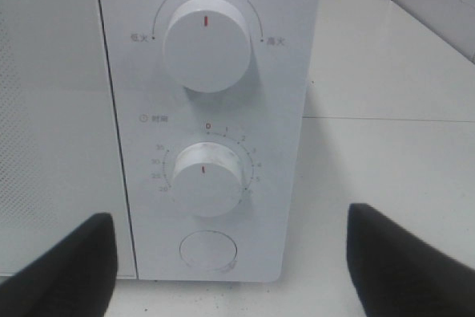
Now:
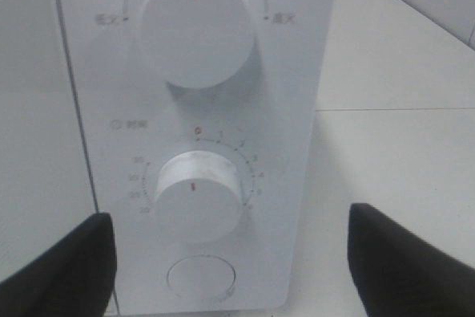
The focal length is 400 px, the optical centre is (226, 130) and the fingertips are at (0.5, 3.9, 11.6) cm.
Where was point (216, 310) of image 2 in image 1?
[220, 280]
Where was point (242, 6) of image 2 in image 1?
[241, 33]
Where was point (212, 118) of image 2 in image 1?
[220, 116]
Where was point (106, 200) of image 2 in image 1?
[133, 179]
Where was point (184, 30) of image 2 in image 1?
[197, 49]
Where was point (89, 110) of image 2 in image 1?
[123, 106]
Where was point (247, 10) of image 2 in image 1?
[245, 35]
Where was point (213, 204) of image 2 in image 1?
[219, 185]
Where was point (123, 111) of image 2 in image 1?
[149, 108]
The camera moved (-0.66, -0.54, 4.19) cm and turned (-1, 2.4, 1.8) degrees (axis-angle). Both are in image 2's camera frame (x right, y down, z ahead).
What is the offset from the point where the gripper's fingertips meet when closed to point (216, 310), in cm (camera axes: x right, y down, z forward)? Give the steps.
Same point in image 1: (220, 280)
Lens distortion: small
Without the rotation = (220, 280) rotated by (1, -2.4, -1.8) degrees = (208, 273)
Disparity in y = 273 - 310 = -37 px
Pixels from centre = 273 - 130 = 143 px
Depth = (focal length × move down - pixels from centre × move ahead) / disparity = (400 × (-0.54) - 143 × 4.19) / (-37) = (-216 - 599.17) / (-37) = -815.17 / (-37) = 22.0 cm
Right of the camera = (x - centre x) × depth / focal length = (216 - 226) × 22.0 / 400 = -0.6 cm
Down from the camera = (y - centre y) × depth / focal length = (310 - 130) × 22.0 / 400 = 9.9 cm
Offset = (right, down, depth) - fingertips = (-0.6, 9.9, 22.0) - (0.5, 3.9, 11.6) = (-1.1, 6.0, 10.4) cm
Between the fingers? no
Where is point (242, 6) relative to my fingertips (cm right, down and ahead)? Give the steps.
Same point in image 1: (241, 33)
Lens distortion: small
Without the rotation = (241, 33) rotated by (1, -2.4, -1.8) degrees = (221, 25)
Disparity in x = 221 - 242 = -21 px
Pixels from centre = 221 - 226 = -5 px
Depth = (focal length × move right - pixels from centre × move ahead) / disparity = (400 × (-0.66) - (-5) × 4.19) / (-21) = (-264 - (-20.95)) / (-21) = -243.05 / (-21) = 11.6 cm
Right of the camera = (x - centre x) × depth / focal length = (242 - 226) × 11.6 / 400 = 0.5 cm
Down from the camera = (y - centre y) × depth / focal length = (6 - 130) × 11.6 / 400 = -3.6 cm
Offset = (right, down, depth) - fingertips = (0.5, -3.6, 11.6) - (0.5, 3.9, 11.6) = (0.0, -7.5, 0.0) cm
Between the fingers? no
